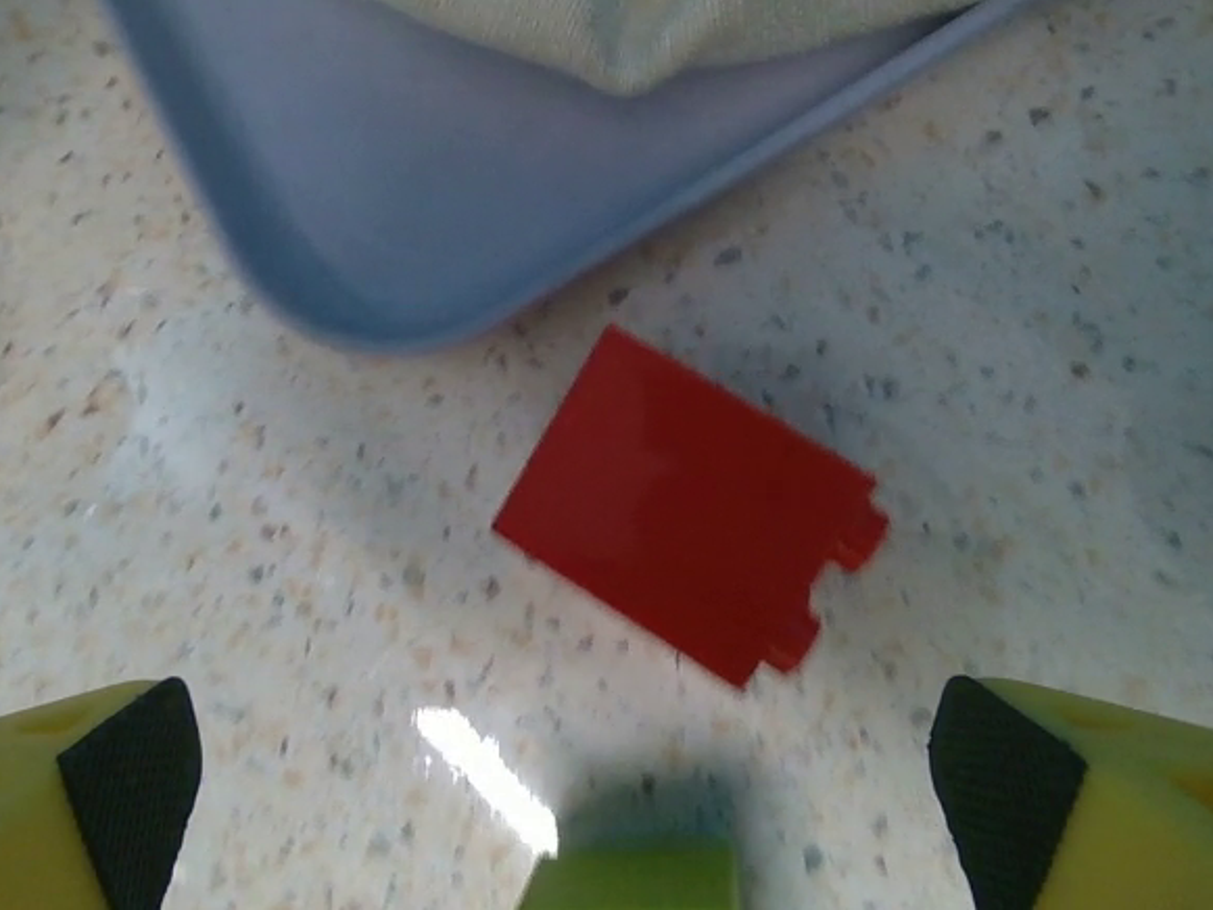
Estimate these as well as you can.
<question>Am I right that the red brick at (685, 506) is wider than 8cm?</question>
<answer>No</answer>
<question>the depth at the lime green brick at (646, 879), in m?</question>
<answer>0.120</answer>
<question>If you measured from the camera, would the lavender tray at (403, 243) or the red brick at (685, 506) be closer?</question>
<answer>red brick</answer>
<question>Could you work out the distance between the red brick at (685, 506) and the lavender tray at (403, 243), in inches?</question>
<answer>2.8</answer>
